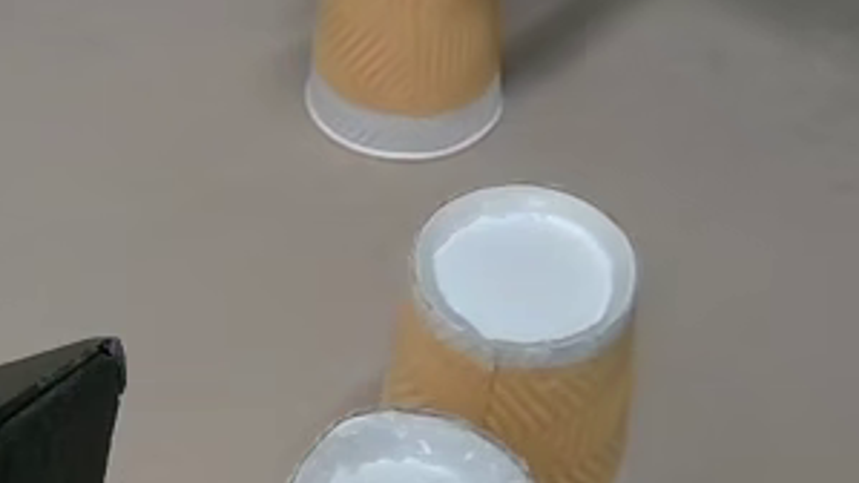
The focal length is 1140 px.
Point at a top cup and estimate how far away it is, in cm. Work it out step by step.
Position in the image: (406, 44)
Endpoints: (323, 7), (495, 7)
Size in pixels = 495 − 323 = 172 px
True size ≈ 5.8 cm
Depth = focal length × true size / size in pixels = 1140 × 5.8 / 172 = 38.4 cm
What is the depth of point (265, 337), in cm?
34.5
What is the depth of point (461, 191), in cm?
38.8
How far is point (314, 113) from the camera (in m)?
0.411
